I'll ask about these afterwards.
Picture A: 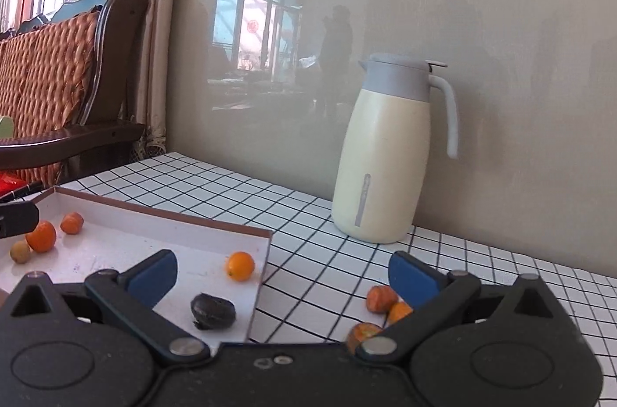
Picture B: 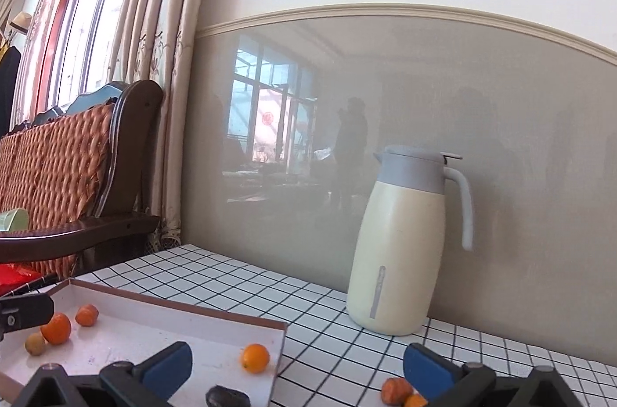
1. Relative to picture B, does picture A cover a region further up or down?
down
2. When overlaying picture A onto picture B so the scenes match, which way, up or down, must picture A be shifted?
down
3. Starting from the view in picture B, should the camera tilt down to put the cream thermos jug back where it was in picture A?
yes
